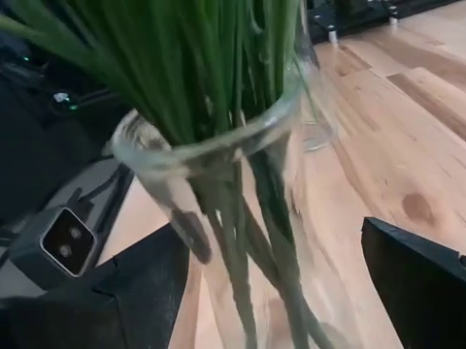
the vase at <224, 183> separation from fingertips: 44mm
